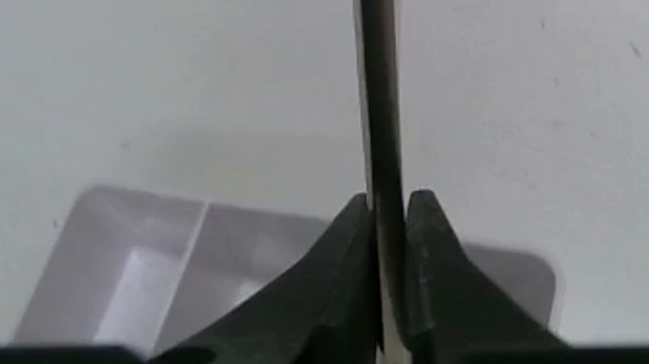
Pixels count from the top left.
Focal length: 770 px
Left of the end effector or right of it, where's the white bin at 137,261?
left

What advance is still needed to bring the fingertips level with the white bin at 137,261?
about 2.7 in

